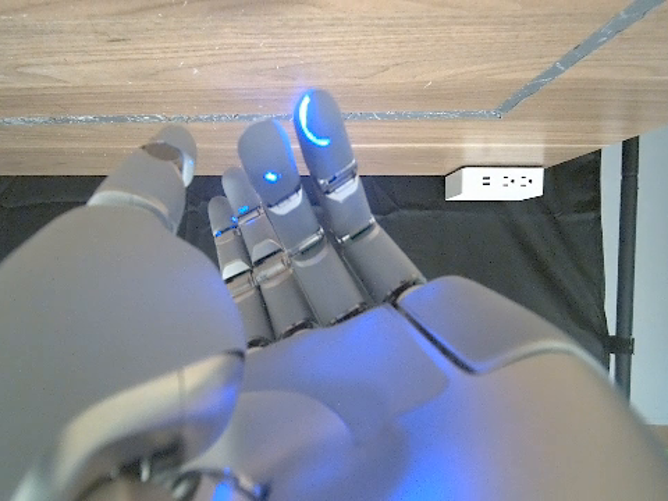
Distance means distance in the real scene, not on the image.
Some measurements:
How far would I have to move to get from the spot at pixel 615,334 to the spot at pixel 458,176 in a straight line?
Answer:
About 353 millimeters
Say whether the spot at pixel 615,334 sits closer to the lens than the spot at pixel 117,155 does. (yes/no)
Answer:
No
Find the distance between the spot at pixel 478,43 and the camera.
Answer:
About 253 millimeters
Of the spot at pixel 39,212 and the spot at pixel 22,394, which one is farther from the camera?
Answer:
The spot at pixel 39,212
